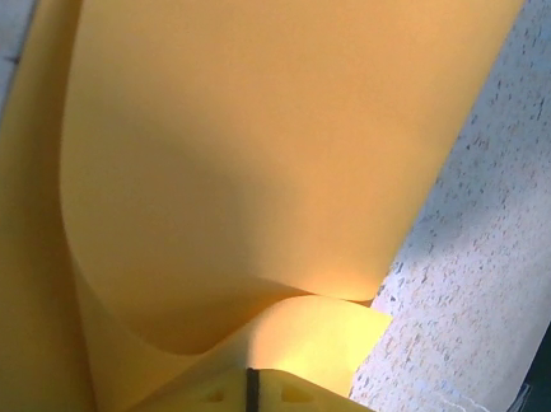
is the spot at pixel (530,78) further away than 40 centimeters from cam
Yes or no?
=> No.
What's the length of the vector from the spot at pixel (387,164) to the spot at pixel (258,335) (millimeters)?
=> About 46 millimeters apart.
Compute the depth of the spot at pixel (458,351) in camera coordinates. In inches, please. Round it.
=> I'd estimate 9 inches.
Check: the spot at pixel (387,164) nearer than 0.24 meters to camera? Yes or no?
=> Yes.
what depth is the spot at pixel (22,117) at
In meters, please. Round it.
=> About 0.05 meters.
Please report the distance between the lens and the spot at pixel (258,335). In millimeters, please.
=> About 93 millimeters from the camera.
